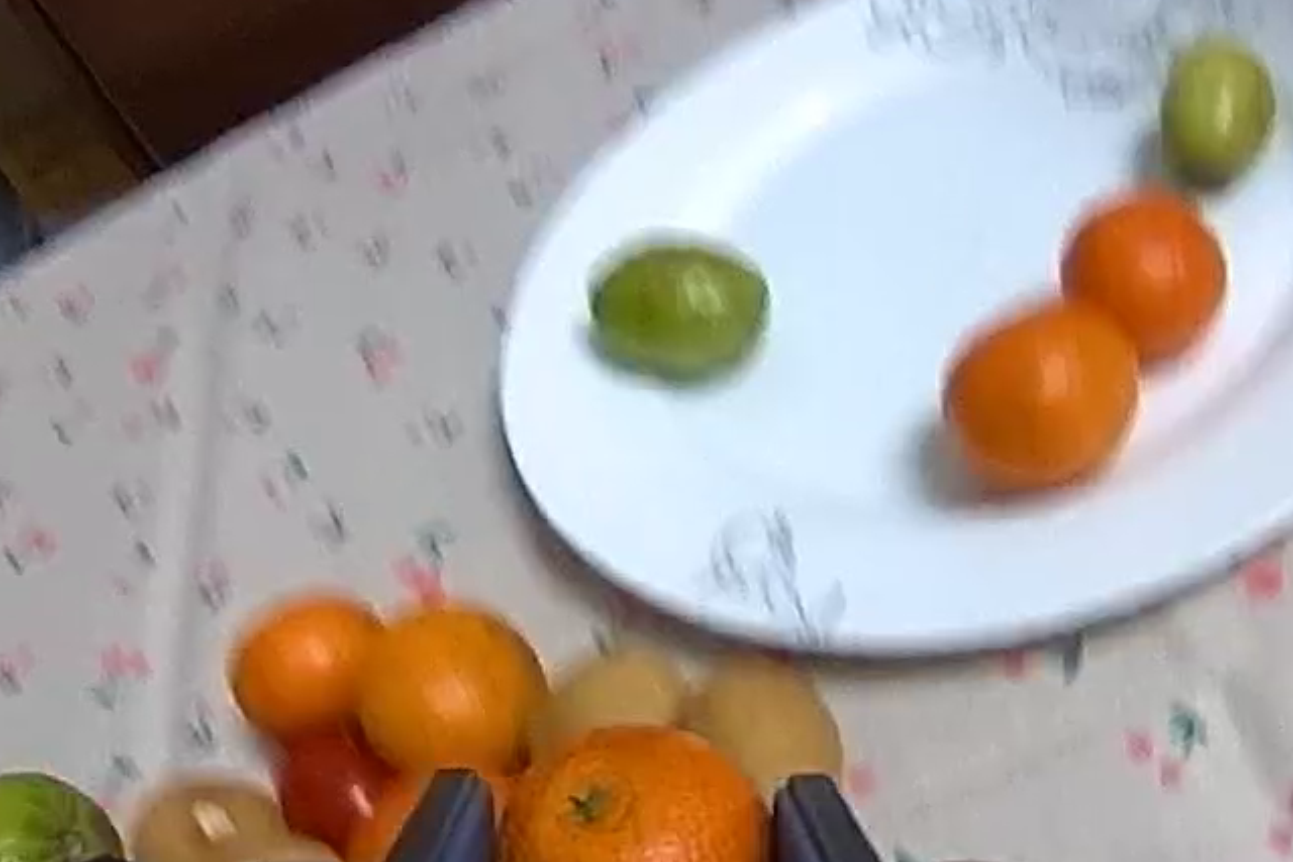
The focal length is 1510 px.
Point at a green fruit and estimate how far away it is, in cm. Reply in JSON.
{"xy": [683, 313], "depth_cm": 29.4}
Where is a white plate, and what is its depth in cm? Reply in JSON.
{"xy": [908, 150], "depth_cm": 33.0}
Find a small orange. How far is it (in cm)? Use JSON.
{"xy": [1144, 259], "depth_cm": 24.4}
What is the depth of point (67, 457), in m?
0.406
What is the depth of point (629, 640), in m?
0.274
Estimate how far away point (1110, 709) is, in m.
0.220
